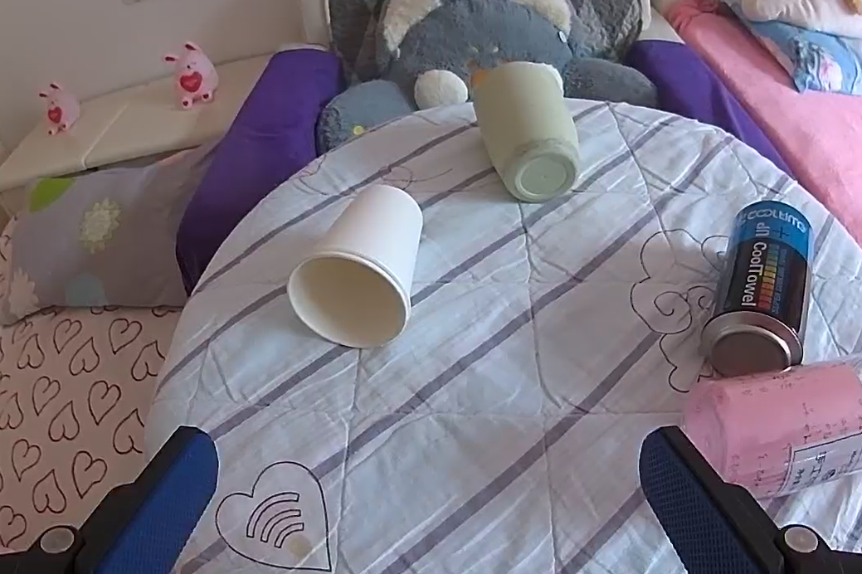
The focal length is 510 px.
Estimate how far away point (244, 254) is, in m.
0.389
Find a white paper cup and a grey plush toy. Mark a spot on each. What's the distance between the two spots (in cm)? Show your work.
White paper cup: at (351, 289), depth ~ 30.3 cm
Grey plush toy: at (438, 35), depth ~ 87.5 cm
Gap in the image plane ~ 47.2 cm
Depth gap = 87.5 - 30.3 = 57.2 cm
Straight-line distance = sqrt(gap in the image plane**2 + depth gap**2) = sqrt(47.2**2 + 57.2**2) = 74.2 cm
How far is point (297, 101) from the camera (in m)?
0.862
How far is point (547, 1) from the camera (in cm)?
85.9
